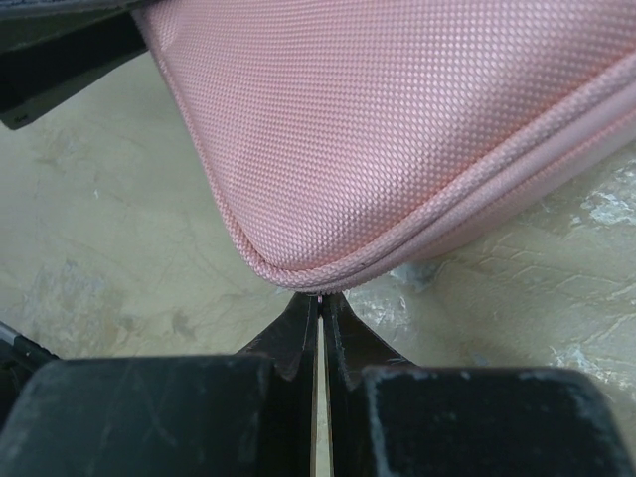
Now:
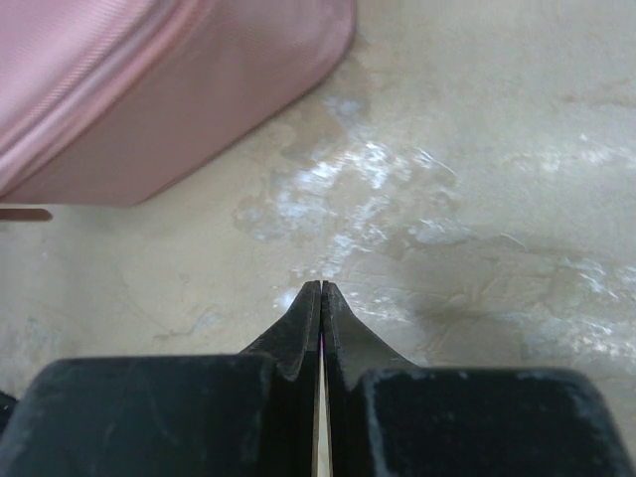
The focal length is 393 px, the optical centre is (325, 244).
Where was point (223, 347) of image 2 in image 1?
hidden
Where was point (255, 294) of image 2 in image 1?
hidden
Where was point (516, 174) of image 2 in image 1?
out of view
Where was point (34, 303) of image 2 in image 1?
[76, 245]
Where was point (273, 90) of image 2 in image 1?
hidden
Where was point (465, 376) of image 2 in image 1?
on the gripper
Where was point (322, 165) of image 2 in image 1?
hidden
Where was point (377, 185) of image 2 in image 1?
hidden
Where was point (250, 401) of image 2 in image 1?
on the gripper
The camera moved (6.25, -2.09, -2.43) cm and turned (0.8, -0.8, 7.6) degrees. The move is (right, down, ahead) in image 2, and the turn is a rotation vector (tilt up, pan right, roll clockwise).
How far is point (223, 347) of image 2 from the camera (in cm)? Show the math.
Same point in image 1: hidden, so can't triangulate
Depth ~ 23.8 cm
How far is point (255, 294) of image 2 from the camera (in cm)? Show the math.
Same point in image 1: hidden, so can't triangulate
Depth ~ 22.4 cm
